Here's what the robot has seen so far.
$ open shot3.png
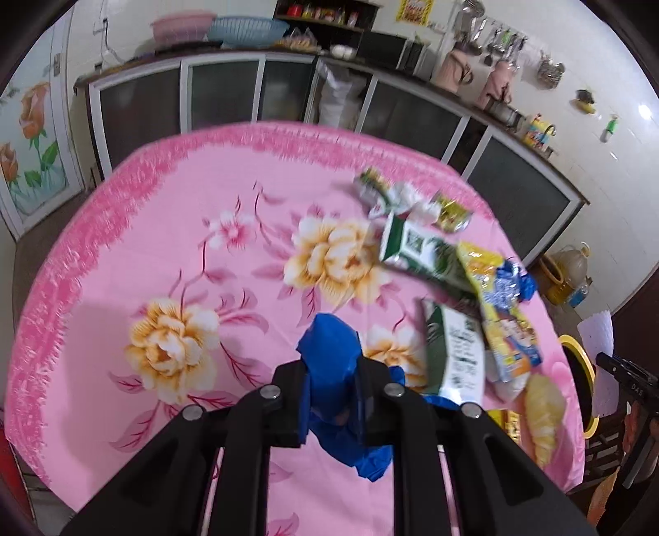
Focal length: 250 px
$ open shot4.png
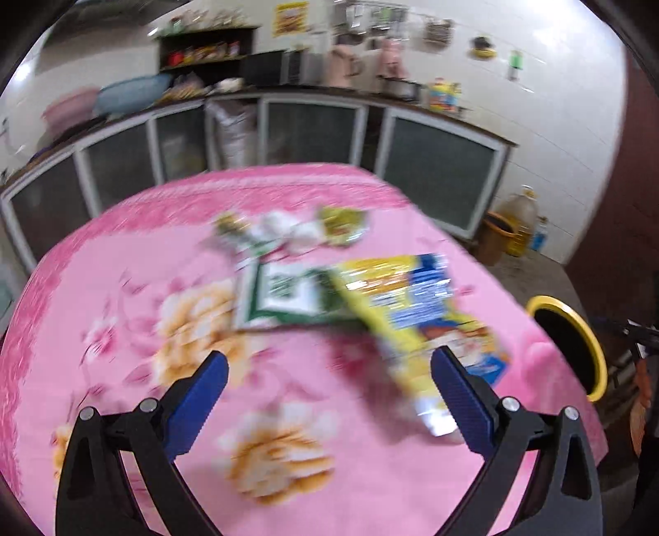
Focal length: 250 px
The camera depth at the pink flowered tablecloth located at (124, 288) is 25cm.
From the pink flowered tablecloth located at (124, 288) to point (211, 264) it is 13cm.
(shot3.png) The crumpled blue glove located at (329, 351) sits 10cm from the camera.
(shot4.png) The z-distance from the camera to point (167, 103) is 96cm.
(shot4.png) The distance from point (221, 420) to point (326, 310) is 14cm.
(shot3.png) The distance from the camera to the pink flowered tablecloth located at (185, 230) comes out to 26cm.
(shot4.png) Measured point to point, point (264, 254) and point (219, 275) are 6cm apart.
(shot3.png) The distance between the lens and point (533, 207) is 95cm.
